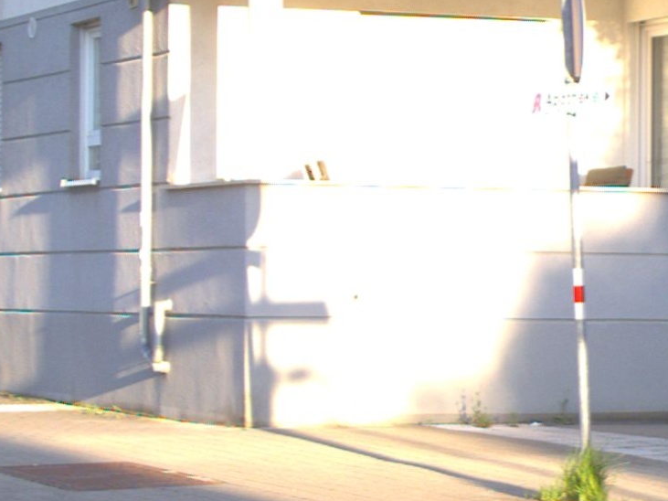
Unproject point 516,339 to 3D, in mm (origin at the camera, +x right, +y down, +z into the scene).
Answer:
(1374, 663, 23466)

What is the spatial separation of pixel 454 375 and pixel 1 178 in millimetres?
7587

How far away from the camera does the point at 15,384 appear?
28464 mm

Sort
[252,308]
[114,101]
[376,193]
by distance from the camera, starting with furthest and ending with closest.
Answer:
[114,101]
[376,193]
[252,308]

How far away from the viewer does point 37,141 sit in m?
27.9

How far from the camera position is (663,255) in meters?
24.0

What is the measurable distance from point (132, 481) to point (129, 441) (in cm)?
310

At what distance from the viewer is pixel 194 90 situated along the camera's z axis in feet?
79.0

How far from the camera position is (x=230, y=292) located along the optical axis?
76.5 feet

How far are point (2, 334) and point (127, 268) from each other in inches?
146

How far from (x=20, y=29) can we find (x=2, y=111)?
4.00 ft

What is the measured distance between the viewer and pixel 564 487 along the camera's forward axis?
19.6 m

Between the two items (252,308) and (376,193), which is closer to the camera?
(252,308)

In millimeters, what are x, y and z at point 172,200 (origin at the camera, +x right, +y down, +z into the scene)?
(-1253, -381, 24361)

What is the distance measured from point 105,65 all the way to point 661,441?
19.9 ft

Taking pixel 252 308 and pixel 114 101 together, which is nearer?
pixel 252 308

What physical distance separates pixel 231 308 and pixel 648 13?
185 inches

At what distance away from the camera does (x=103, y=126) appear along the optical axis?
86.7ft

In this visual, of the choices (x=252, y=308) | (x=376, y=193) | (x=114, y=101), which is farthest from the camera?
(x=114, y=101)

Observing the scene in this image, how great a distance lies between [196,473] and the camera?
20.6 m

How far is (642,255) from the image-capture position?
24.0 metres

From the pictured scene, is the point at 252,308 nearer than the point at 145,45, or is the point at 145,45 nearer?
the point at 252,308

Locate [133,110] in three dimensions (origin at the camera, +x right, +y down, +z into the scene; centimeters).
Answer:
(-161, -113, 2540)
